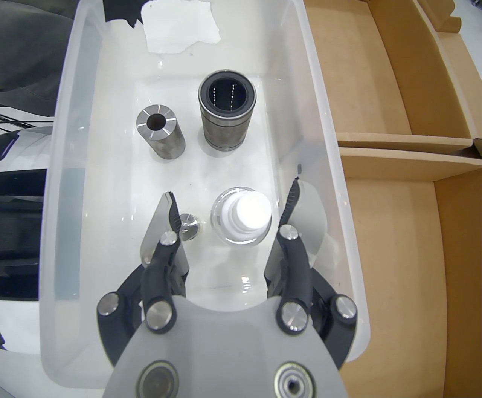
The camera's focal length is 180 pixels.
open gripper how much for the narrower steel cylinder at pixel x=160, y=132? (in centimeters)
3.6
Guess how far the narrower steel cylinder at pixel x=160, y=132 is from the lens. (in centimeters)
16.8
